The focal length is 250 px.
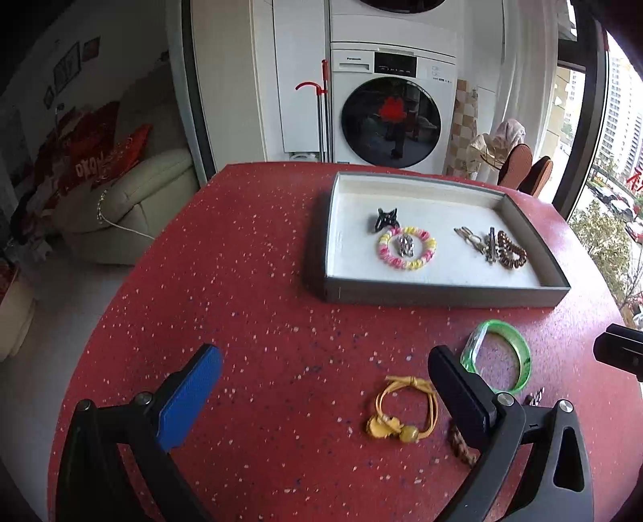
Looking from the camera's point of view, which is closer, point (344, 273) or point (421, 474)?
point (421, 474)

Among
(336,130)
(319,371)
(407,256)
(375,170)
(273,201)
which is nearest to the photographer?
(319,371)

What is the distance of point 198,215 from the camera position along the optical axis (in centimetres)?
34.5

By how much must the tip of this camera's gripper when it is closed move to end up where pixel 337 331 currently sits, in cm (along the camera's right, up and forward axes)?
(1.1, -1.4, 7.5)

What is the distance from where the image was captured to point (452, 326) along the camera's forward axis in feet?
0.665

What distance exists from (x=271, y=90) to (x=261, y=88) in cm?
15.0

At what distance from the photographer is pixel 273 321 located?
0.705 feet

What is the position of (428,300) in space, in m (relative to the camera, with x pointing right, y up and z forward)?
(0.093, -0.023, 0.208)

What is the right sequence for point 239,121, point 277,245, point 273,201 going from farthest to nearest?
point 239,121 → point 273,201 → point 277,245

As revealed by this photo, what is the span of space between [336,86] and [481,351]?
3.928ft

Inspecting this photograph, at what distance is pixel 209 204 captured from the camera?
0.367 m

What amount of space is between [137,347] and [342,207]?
0.306 m

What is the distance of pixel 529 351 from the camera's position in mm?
159

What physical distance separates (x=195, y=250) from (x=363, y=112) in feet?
3.533

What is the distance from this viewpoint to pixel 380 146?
3.619ft

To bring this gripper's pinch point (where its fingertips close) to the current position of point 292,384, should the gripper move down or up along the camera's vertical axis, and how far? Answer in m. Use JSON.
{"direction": "down", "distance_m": 0.049}

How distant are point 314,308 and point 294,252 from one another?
3.13 inches

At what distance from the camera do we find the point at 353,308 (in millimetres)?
222

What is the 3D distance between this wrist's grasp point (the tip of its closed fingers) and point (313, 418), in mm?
73

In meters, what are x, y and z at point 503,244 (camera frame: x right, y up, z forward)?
(0.225, 0.038, 0.250)

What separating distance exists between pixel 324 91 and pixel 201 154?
0.614m

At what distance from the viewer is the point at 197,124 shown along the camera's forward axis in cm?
83.3

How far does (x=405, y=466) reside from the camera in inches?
4.99

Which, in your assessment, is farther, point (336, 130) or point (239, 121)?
point (336, 130)

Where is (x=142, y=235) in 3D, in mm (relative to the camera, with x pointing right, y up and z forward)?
(-713, 155, 772)

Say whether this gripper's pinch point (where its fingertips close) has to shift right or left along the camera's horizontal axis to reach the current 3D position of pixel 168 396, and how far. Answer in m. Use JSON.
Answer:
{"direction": "left", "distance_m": 0.052}

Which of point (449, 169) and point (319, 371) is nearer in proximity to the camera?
point (319, 371)
